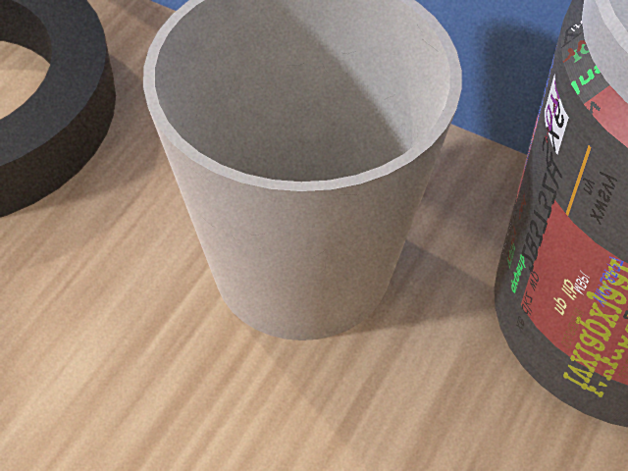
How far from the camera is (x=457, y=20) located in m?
0.34

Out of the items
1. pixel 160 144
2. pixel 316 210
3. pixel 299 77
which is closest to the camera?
pixel 316 210

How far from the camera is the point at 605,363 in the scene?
0.912 feet

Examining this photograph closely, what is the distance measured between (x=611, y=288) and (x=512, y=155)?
123 millimetres

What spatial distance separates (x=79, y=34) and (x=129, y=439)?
6.08 inches

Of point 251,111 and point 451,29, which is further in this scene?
point 451,29

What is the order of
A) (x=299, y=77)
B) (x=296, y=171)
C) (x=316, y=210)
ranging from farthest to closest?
(x=296, y=171) > (x=299, y=77) > (x=316, y=210)

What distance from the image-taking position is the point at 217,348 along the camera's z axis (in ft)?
1.05

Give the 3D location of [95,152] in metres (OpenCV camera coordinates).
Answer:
(-0.079, -0.030, 0.369)

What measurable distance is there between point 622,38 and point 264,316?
0.14 metres

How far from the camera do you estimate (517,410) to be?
0.31 m

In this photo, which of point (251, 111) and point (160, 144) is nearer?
point (251, 111)

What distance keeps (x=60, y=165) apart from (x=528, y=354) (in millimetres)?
171

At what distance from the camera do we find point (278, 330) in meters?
0.32

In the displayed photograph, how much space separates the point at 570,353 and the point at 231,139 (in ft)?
0.40

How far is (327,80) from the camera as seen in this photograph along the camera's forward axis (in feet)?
1.04

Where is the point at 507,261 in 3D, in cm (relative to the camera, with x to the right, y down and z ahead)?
(5.8, 0.8, 30.3)

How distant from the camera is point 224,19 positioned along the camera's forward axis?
0.29 meters

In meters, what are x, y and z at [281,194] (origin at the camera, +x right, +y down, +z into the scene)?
(-0.008, -0.010, 0.246)

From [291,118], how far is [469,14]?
0.07 m

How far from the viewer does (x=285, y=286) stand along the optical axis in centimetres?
28.9

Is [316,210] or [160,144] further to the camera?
[160,144]

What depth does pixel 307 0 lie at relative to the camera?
11.74 inches
